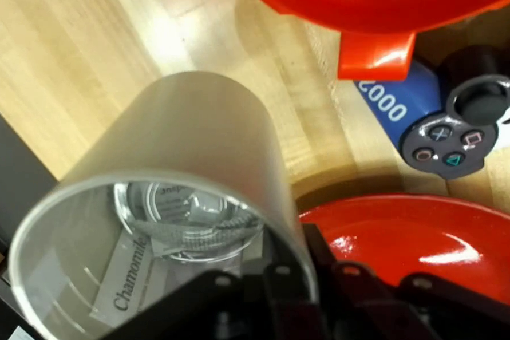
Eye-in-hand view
The true length of the handle at pixel 375,55, not its pixel size, is 0.03 m.
Measured across, the handle at pixel 375,55 comes to 0.02 m.
The z-distance from the camera to the handle at pixel 375,55 is 0.19 m.
Straight-line distance, the plate at pixel 408,233 to the handle at pixel 375,55: 0.18 m.
